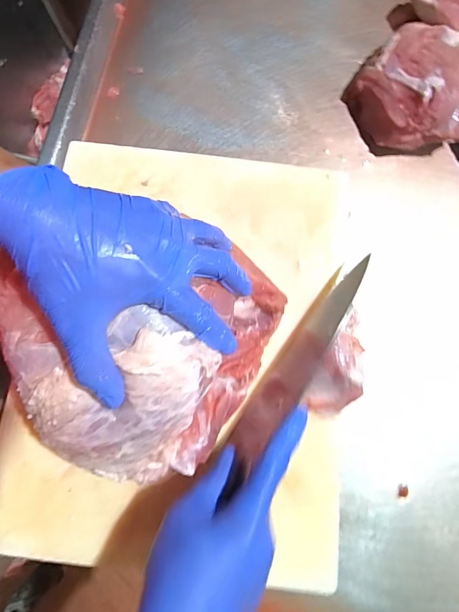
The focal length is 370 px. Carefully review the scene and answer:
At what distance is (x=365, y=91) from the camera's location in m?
0.497

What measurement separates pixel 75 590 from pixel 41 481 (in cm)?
21.0

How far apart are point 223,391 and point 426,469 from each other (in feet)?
1.089

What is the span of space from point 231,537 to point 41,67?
49.83 inches

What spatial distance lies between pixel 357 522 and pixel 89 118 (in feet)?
2.079

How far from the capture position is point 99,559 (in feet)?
1.116

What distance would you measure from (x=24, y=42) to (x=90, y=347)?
1140 mm

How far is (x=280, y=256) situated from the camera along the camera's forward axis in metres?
0.370

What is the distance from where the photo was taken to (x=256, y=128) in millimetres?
523

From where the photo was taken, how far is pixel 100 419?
25.9 centimetres

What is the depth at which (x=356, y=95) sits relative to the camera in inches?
20.19

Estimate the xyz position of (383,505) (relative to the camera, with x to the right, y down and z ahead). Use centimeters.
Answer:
(18.4, 23.1, 49.0)

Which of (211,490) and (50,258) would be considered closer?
(50,258)

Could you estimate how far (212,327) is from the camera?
25.5 centimetres

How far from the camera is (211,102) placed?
523 millimetres

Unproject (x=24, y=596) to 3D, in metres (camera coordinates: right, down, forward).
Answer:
(-0.197, 0.272, 0.406)

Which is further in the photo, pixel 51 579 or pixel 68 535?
pixel 51 579

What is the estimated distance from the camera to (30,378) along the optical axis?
10.40 inches

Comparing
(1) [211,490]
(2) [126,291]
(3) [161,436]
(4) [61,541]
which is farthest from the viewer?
(4) [61,541]

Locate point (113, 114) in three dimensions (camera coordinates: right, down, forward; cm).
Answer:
(-17.5, -28.9, 51.8)

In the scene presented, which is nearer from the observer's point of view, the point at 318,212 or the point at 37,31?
the point at 318,212

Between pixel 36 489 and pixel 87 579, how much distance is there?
19.7cm

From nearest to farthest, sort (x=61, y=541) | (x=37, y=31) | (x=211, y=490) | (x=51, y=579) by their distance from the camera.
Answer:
(x=211, y=490) < (x=61, y=541) < (x=51, y=579) < (x=37, y=31)
